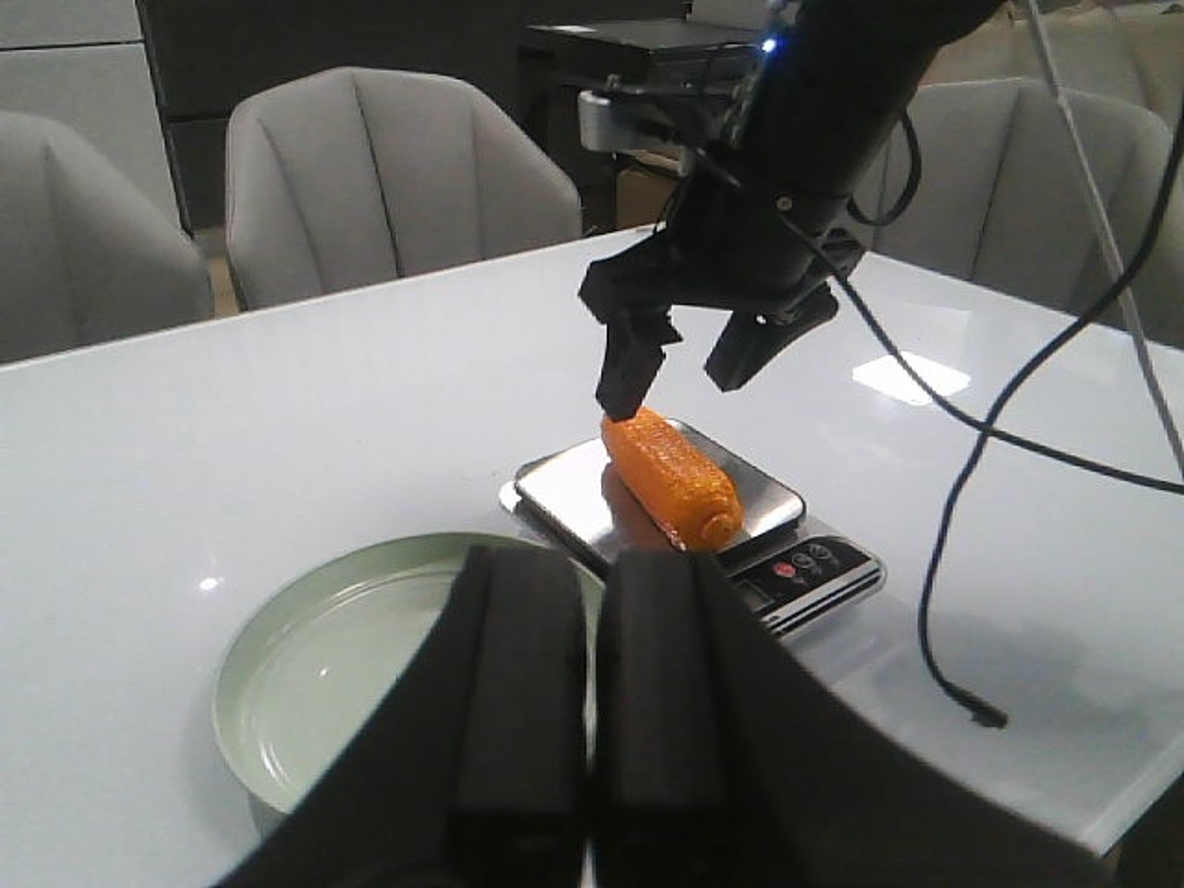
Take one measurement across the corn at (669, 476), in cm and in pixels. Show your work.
Real size ≈ 4.4 cm
Endpoints: (640, 502), (699, 451)
Size in pixels = √((699 − 640)² + (502 − 451)²) = 78 px
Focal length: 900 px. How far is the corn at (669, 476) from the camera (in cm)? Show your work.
Depth = focal length × real size / size in pixels = 900 × 4.4 / 78 = 50.8 cm
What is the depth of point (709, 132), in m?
0.38
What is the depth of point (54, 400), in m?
0.73
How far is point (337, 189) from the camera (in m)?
1.20
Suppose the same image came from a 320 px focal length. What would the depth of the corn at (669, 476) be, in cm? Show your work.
Depth = focal length × real size / size in pixels = 320 × 4.4 / 78 = 18.1 cm
